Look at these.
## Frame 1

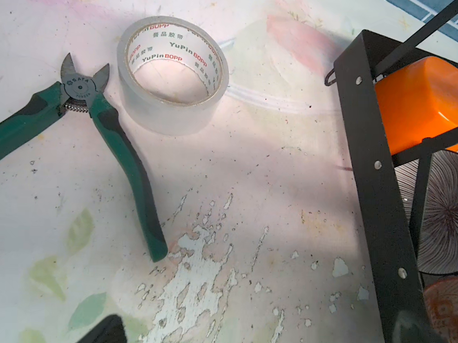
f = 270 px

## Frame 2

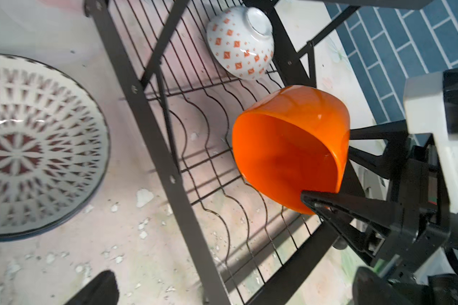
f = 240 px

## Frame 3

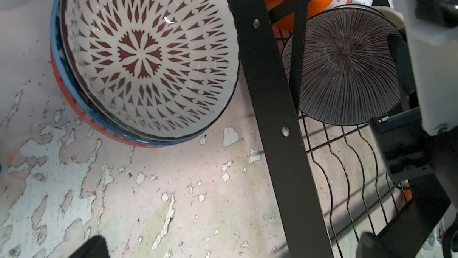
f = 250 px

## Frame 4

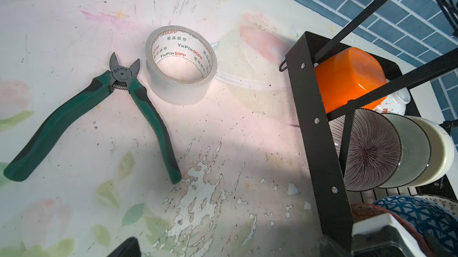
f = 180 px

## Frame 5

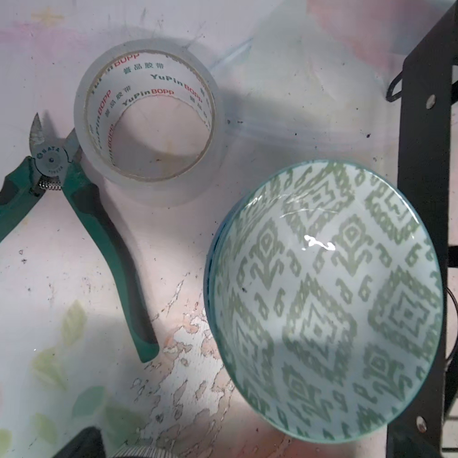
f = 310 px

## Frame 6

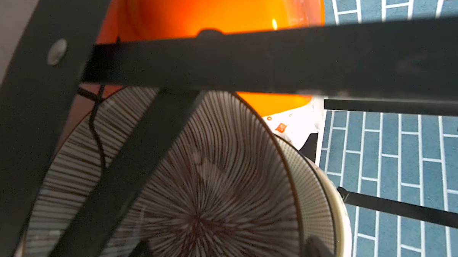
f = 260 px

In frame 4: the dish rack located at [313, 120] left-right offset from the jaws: Right 13.8 centimetres.
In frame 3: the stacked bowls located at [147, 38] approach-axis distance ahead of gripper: 12.7 centimetres.
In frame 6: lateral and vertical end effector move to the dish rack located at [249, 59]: Right 0.5 centimetres, up 7.3 centimetres.
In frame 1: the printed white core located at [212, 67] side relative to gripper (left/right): Left.
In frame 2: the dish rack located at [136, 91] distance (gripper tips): 20.7 centimetres.
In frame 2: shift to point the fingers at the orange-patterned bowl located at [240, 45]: Right 1.6 centimetres, up 4.5 centimetres.
